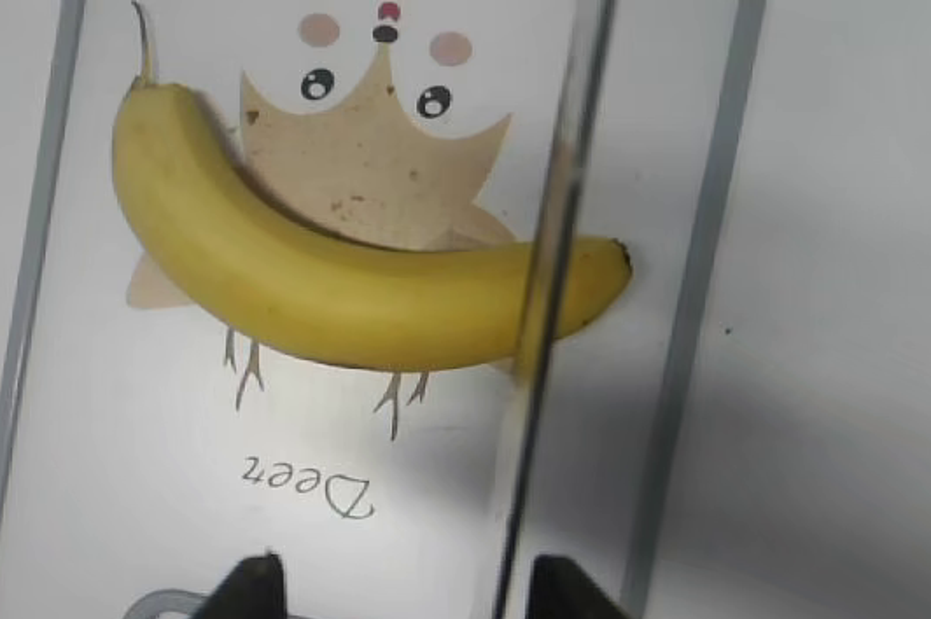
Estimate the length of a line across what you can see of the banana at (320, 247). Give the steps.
Actual size ≈ 14.1 cm
Edges: (114, 122), (501, 358)
Size in the image = √((501 - 114)² + (358 - 122)²) = 453 px
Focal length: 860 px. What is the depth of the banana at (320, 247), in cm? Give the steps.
Depth = focal length × actual size / size in the image = 860 × 14.1 / 453 = 26.8 cm
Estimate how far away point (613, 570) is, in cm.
27.6
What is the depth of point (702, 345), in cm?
27.3
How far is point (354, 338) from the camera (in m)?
0.26
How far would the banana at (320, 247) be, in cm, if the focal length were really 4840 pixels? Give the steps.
Depth = focal length × actual size / size in the image = 4840 × 14.1 / 453 = 150.6 cm
